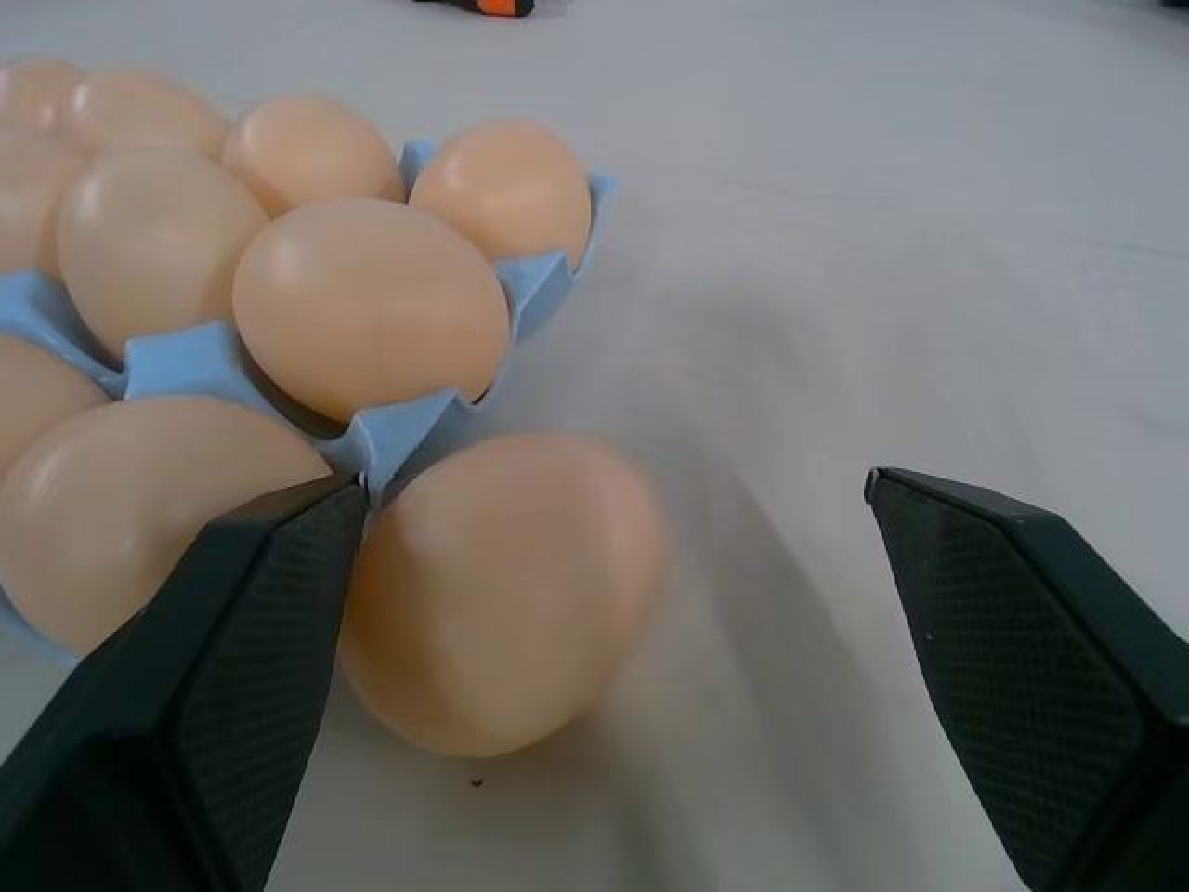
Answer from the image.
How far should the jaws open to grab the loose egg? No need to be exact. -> 4 cm
